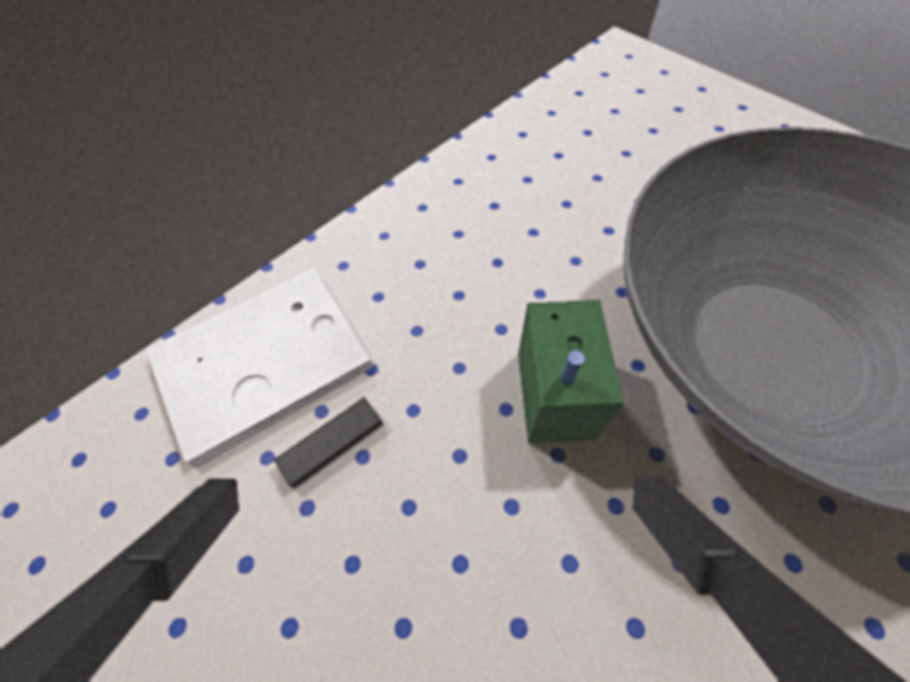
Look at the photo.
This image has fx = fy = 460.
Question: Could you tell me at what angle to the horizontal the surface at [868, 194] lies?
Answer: around 54°

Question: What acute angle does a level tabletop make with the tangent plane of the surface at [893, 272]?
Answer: around 43°

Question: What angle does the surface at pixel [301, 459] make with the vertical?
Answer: around 90°

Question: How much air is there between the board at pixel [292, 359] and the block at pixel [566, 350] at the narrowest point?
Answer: around 0.10 m

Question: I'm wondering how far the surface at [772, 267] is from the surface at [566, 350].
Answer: around 0.20 m

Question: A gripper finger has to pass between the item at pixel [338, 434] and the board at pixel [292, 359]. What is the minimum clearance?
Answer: around 0.02 m

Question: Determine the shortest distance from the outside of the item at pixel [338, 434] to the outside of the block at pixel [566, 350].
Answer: around 0.09 m

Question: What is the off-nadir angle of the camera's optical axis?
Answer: around 29°

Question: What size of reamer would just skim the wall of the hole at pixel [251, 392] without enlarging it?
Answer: around 0.03 m

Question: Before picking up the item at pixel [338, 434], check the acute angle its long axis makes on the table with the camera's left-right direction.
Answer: around 38°

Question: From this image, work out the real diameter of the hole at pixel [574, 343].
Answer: around 0.01 m

